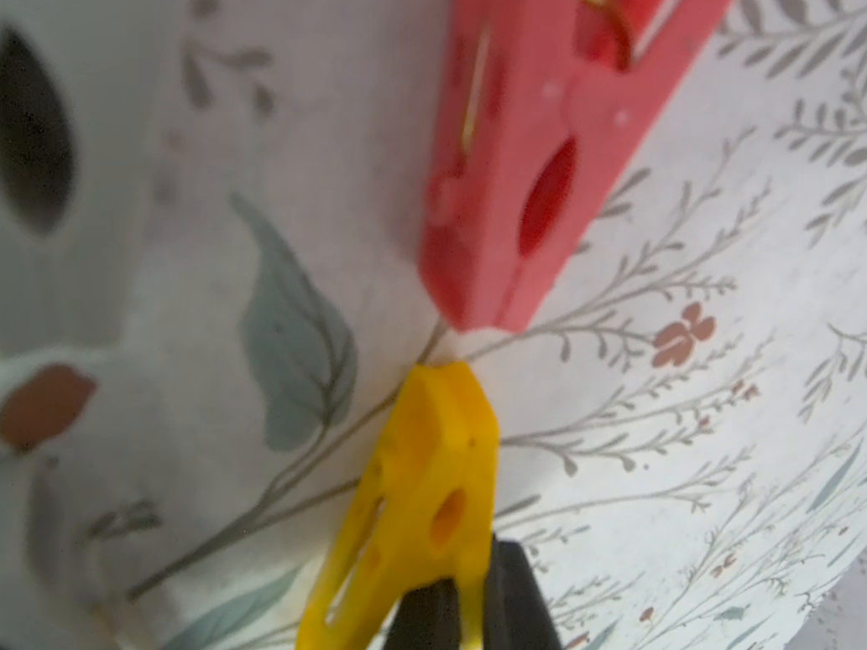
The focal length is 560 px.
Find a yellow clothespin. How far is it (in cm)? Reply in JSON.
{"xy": [439, 452], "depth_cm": 6.8}
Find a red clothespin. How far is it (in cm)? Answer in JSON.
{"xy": [509, 23], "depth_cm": 4.5}
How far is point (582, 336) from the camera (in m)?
0.09
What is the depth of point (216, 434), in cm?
6.4
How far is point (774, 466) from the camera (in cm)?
16.2
